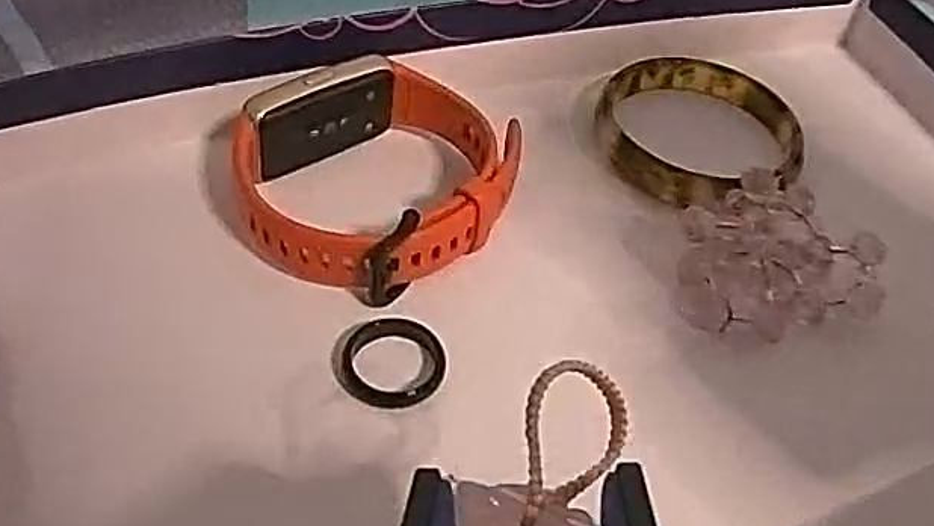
Query: Does the orange watch @ 325,114 come after or before the image centre in a right-to-left scan? Answer in JSON.
Result: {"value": "after"}
Query: Could the gripper sweep through the whole left half of the photo and hit the orange watch @ 325,114? Answer in JSON.
Result: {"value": "yes"}
